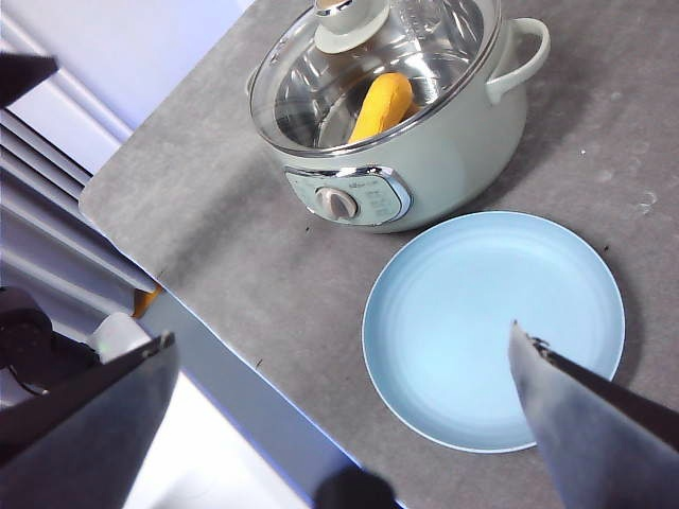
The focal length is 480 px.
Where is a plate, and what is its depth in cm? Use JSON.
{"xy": [484, 270], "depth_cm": 41.6}
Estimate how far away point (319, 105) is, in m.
0.522
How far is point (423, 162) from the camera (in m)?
0.382
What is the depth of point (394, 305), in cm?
43.2
